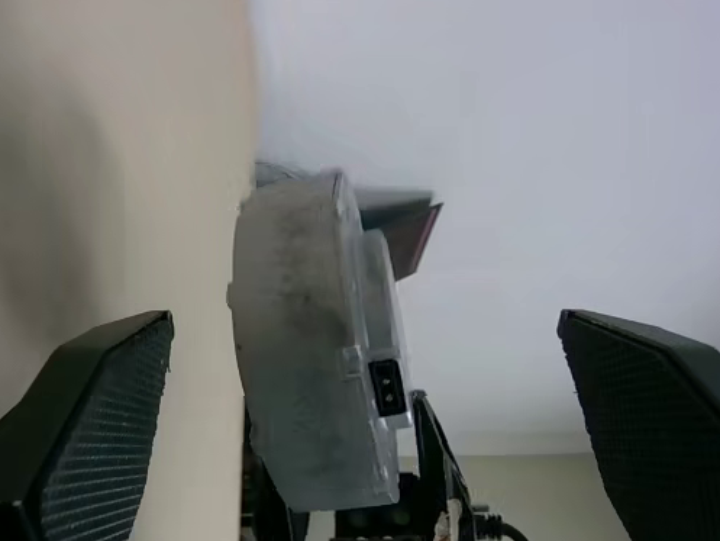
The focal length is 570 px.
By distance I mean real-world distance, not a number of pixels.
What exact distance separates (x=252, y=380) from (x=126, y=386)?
0.110 feet

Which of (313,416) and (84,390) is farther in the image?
(313,416)

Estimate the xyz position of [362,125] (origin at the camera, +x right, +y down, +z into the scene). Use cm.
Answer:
(0.4, -21.7, 87.2)

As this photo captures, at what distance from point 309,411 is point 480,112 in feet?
2.682

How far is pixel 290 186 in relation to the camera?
12.1 cm

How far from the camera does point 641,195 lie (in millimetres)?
965

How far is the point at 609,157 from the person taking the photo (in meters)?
0.921

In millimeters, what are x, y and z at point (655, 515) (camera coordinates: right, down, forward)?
(39, 32, 77)

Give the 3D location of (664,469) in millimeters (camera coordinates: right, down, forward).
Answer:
(38, 25, 74)

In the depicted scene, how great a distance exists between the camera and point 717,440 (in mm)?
65

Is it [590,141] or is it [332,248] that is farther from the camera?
[590,141]

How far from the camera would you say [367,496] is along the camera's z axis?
12.2cm

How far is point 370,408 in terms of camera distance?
0.113m

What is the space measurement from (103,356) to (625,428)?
0.240 feet

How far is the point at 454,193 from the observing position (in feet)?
3.137

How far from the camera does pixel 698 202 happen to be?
0.979 meters

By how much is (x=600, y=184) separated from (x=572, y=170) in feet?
0.187

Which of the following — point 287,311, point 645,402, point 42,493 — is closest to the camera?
point 42,493

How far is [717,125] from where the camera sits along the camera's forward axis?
2.959 feet

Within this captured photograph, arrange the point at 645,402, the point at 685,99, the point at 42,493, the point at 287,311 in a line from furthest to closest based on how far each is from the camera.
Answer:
1. the point at 685,99
2. the point at 287,311
3. the point at 645,402
4. the point at 42,493

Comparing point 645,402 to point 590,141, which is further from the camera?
point 590,141

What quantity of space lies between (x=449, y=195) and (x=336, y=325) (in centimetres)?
87.5
